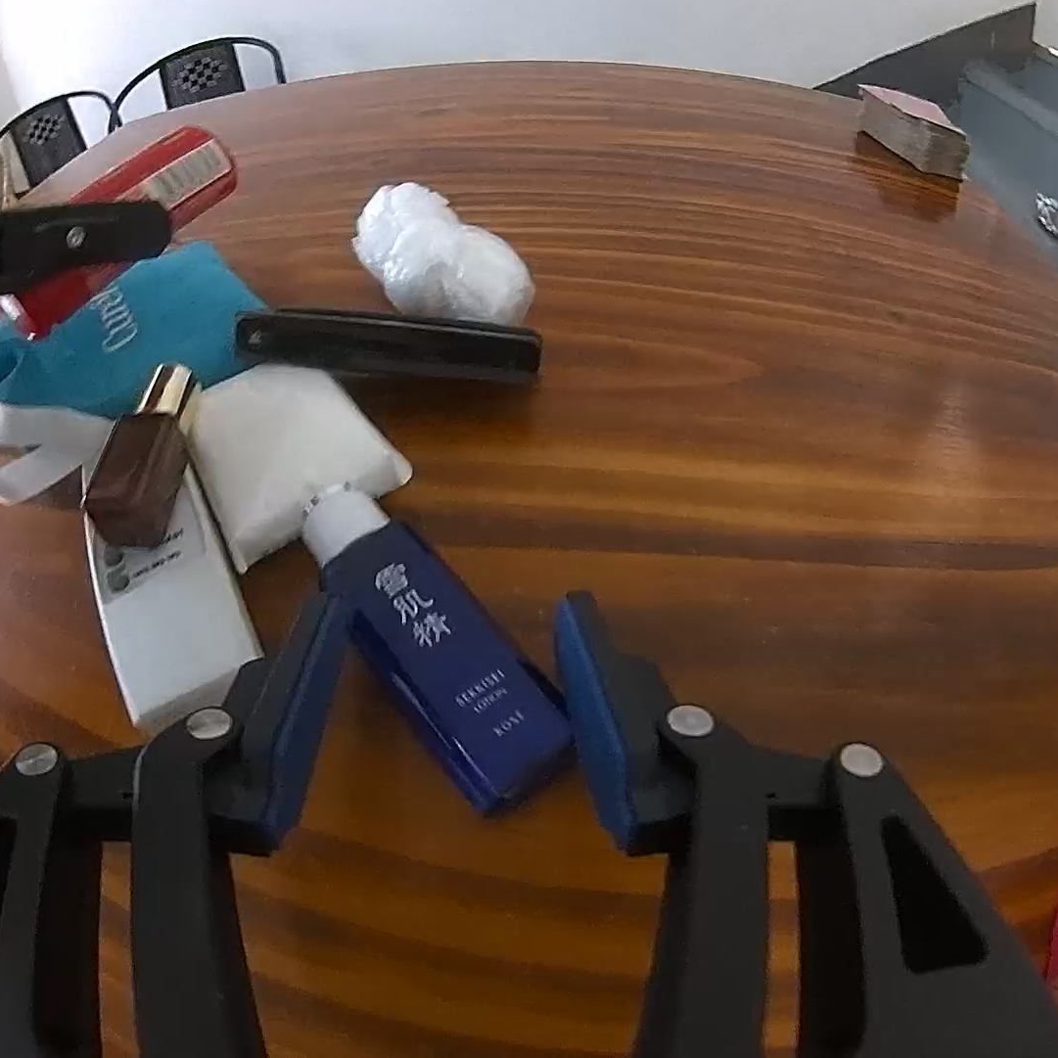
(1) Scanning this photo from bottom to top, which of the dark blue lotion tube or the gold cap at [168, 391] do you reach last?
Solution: the gold cap
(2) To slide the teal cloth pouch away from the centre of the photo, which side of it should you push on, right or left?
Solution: right
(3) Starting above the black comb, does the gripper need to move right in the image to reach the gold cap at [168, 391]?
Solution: no
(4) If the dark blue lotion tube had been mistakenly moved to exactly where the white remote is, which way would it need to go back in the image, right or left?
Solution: right
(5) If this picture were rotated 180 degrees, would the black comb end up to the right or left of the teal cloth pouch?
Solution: left
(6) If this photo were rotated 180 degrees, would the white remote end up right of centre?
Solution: yes
